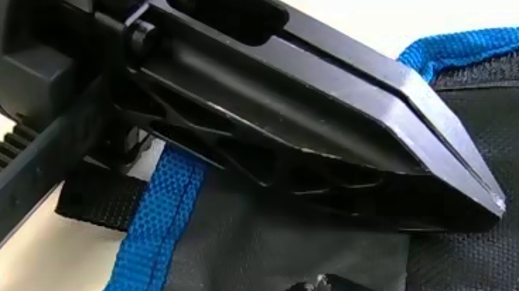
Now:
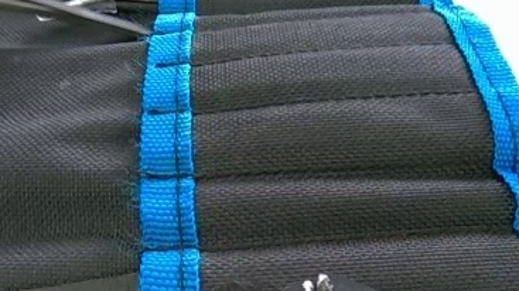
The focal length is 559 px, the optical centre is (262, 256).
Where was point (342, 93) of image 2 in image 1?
out of view
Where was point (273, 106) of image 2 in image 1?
out of view
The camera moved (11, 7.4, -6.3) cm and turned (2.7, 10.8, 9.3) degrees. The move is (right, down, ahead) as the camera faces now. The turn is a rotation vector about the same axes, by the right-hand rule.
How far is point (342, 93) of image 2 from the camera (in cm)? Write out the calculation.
Same point in image 1: out of view, so can't triangulate
Depth: about 13.5 cm
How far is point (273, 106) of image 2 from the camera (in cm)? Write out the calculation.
Same point in image 1: out of view, so can't triangulate
Depth: about 13.4 cm
